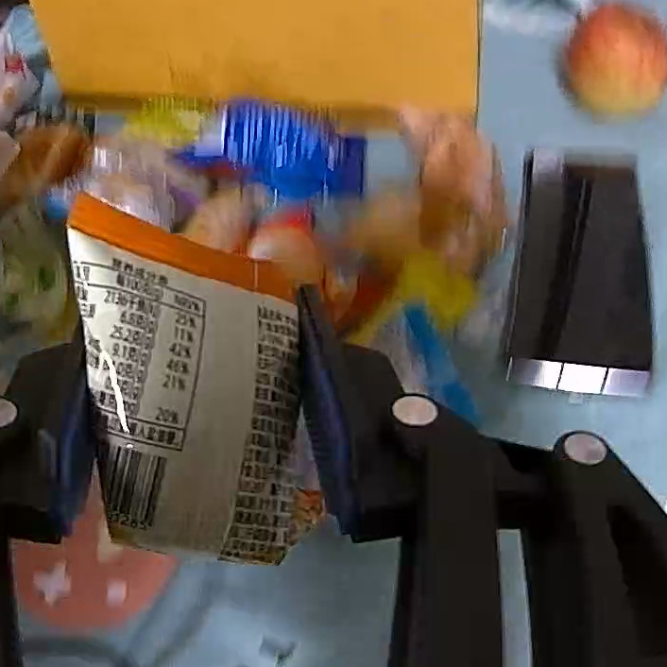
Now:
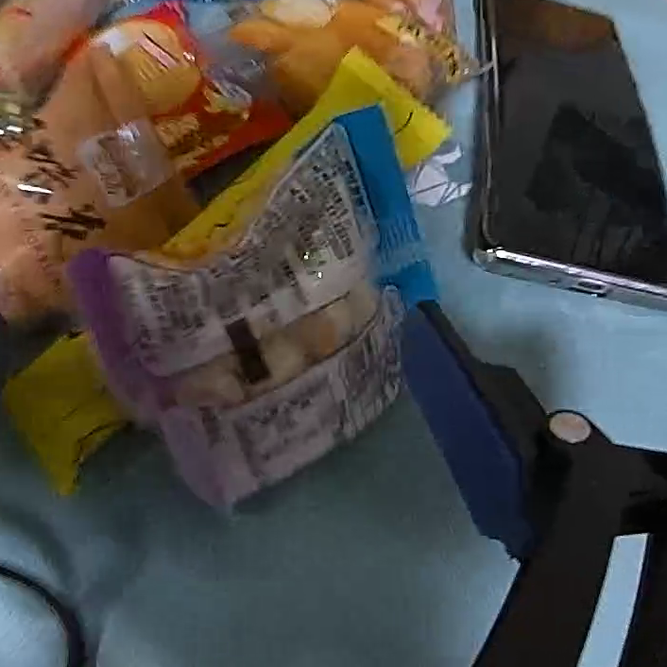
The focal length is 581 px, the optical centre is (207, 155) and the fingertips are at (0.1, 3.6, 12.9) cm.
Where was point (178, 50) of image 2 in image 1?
[307, 249]
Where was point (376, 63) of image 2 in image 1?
[437, 255]
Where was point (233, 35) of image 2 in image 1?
[343, 239]
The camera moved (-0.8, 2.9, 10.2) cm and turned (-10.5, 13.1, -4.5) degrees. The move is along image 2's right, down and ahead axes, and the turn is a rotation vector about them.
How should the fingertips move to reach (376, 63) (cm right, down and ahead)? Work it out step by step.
Same point in image 1: (437, 255)
Lens distortion: too large to triangulate
Estimated depth ≈ 16.1 cm
Right of the camera ≈ 4.9 cm
Down from the camera ≈ -2.6 cm
From the fingertips = (right, down, depth) - fingertips = (4.9, -2.6, 16.1) - (0.1, 3.6, 12.9) = (4.8, -6.2, 3.2) cm
Between the fingers? no
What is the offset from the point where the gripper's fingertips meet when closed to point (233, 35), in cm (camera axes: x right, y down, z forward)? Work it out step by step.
Same point in image 1: (343, 239)
Lens distortion: small
Without the rotation = (343, 239) rotated by (10.5, -13.1, 4.5) degrees = (204, 136)
Shift in y = 136 - 35 = 101 px
Pixels from centre = 136 - 155 = -19 px
Depth = (focal length × move down - pixels from centre × move ahead) / shift = (581 × 2.9 - (-19) × 10.2) / 101 = (1684.9 - (-193.8)) / 101 = 1878.7 / 101 = 18.6 cm
Right of the camera = (x - centre x) × depth / focal length = (233 - 207) × 18.6 / 581 = 0.8 cm
Down from the camera = (y - centre y) × depth / focal length = (35 - 155) × 18.6 / 581 = -3.8 cm
From the fingertips = (right, down, depth) - fingertips = (0.8, -3.8, 18.6) - (0.1, 3.6, 12.9) = (0.7, -7.4, 5.7) cm
Between the fingers? no
